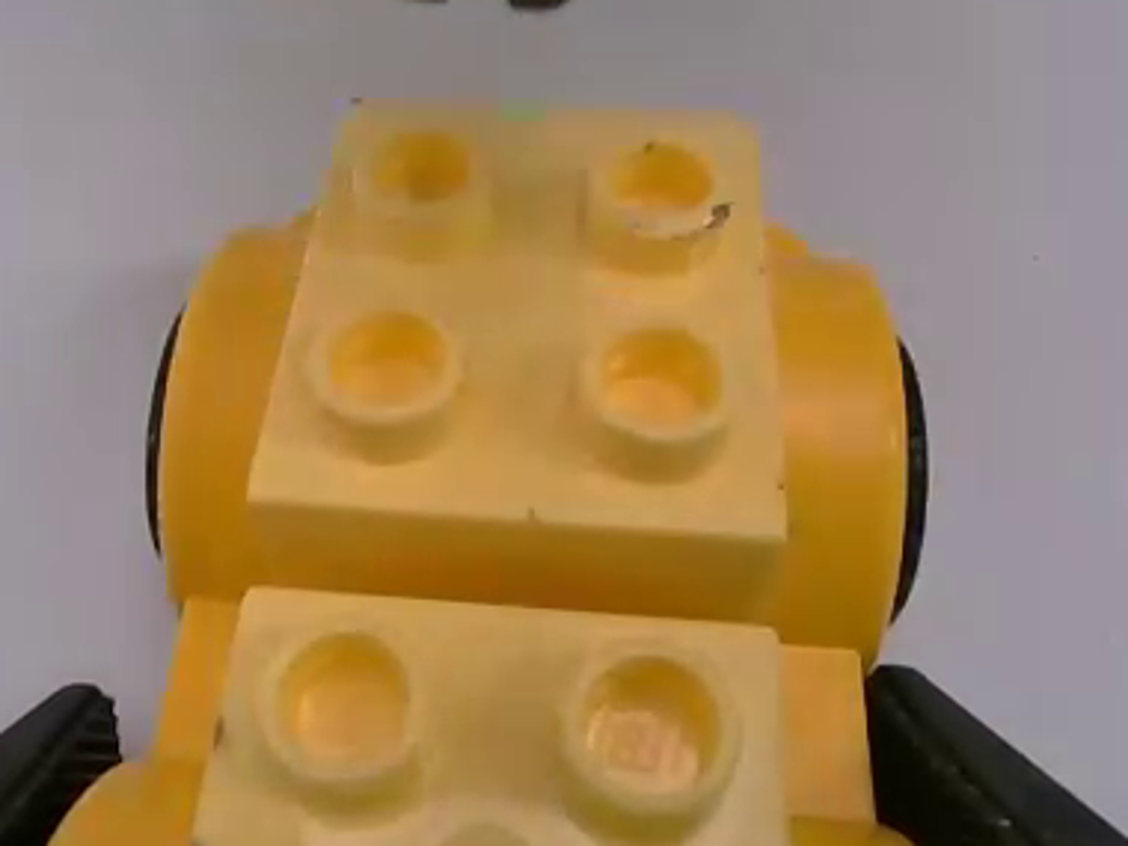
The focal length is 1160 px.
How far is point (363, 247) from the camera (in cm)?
8.1
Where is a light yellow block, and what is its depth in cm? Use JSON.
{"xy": [482, 814], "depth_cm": 6.2}
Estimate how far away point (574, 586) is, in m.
0.070
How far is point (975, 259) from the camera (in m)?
0.130
